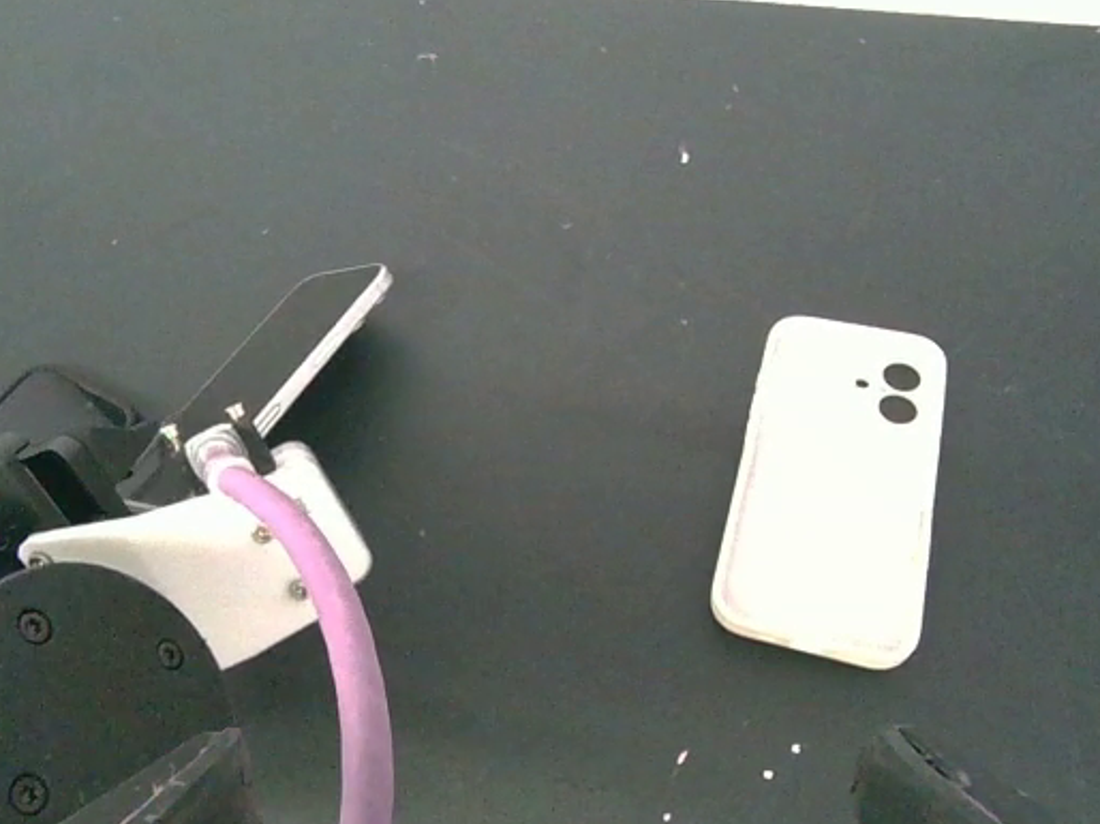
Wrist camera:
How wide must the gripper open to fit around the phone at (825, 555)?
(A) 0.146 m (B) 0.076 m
(B) 0.076 m
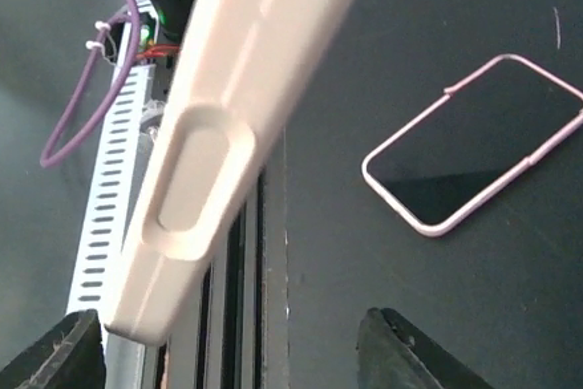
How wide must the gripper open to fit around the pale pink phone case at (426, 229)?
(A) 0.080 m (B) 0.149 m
(A) 0.080 m
